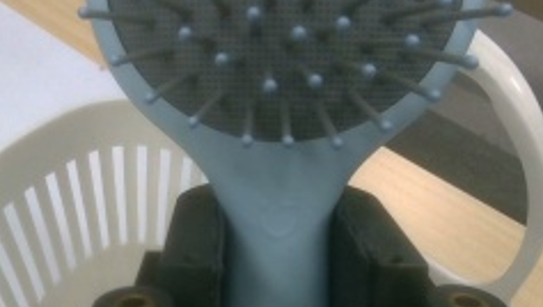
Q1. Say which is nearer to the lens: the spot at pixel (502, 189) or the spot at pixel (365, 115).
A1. the spot at pixel (365, 115)

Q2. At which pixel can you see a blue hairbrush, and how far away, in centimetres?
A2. (282, 88), 8.3 cm

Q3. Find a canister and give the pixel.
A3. no canister in this image

